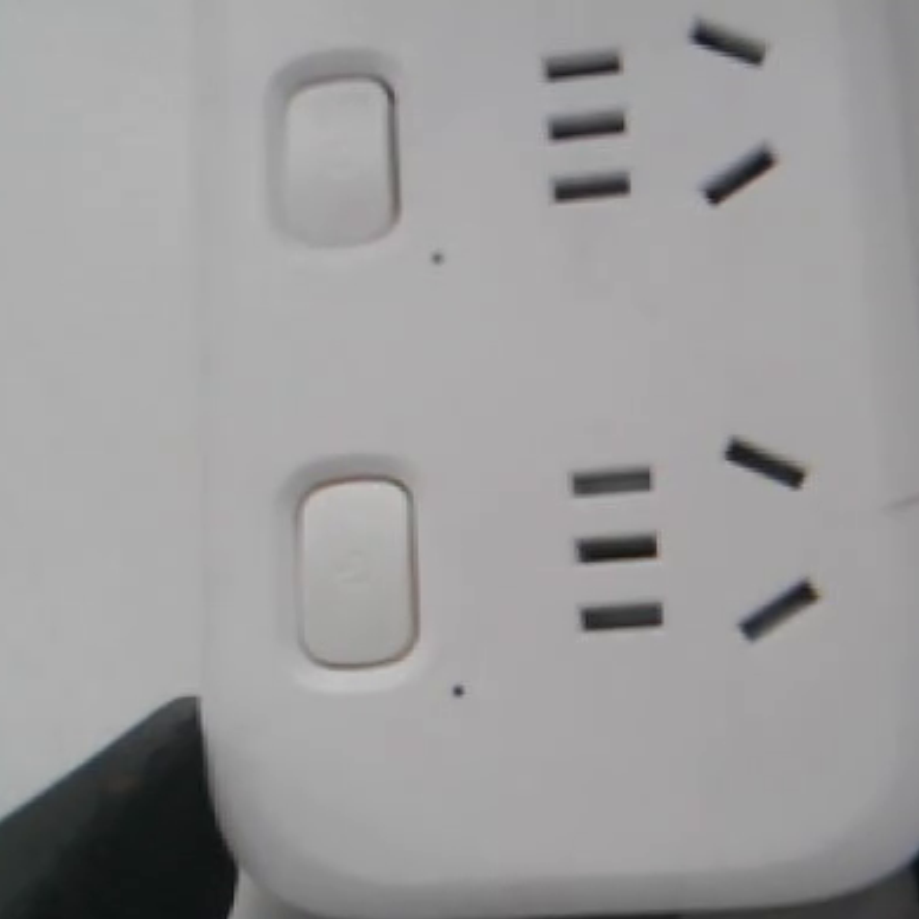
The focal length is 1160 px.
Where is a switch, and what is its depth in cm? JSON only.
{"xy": [334, 171], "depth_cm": 11.3}
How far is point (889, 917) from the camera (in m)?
0.13
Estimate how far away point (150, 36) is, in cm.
15.5
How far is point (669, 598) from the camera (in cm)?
10.2
